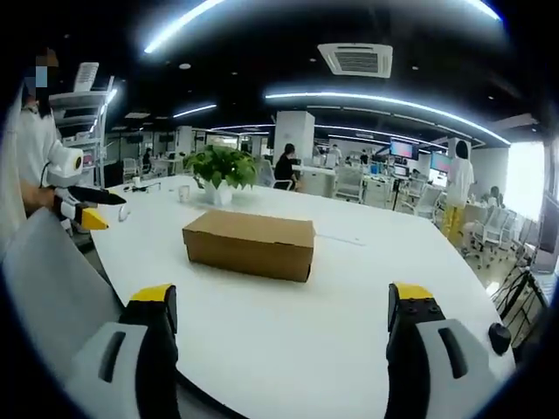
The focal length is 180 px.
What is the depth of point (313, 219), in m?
0.788
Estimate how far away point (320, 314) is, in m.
0.288
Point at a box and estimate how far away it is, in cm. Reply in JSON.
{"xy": [255, 244], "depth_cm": 36.8}
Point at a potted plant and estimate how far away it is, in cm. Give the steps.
Position in the image: (225, 168)
Endpoints: (204, 182), (245, 152)
Span in the image = sqrt((245 - 204)^2 + (182 - 152)^2) = 51 px
True span ≈ 24.9 cm
Depth = focal length * true span / span in the image = 180 * 24.9 / 51 = 87.9 cm
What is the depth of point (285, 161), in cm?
312.2
